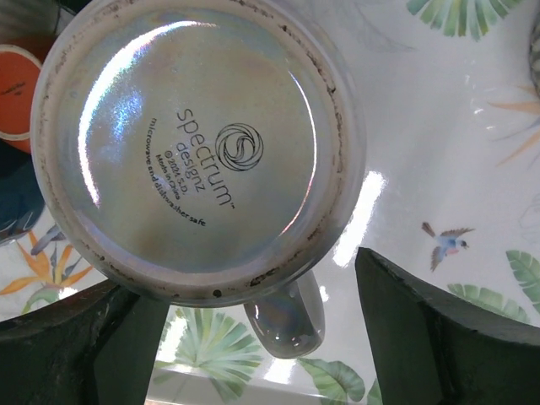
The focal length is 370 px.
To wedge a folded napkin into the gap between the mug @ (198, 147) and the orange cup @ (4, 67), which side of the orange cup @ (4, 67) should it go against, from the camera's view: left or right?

right

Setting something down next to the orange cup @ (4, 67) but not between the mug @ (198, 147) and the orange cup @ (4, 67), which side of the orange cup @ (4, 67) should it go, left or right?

left

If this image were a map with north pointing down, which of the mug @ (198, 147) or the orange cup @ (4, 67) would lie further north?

the mug

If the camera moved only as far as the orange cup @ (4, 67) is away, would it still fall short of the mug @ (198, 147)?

no

